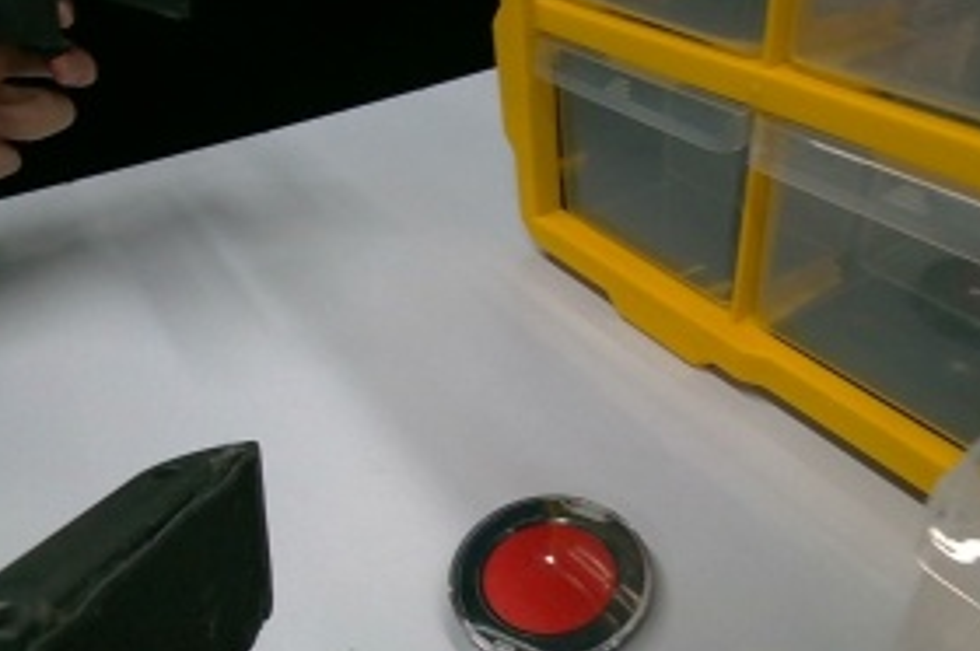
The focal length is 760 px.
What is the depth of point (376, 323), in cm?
35.1
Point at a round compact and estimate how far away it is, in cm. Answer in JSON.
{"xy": [551, 568], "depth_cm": 23.6}
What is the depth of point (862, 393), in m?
0.263
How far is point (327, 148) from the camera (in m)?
0.510
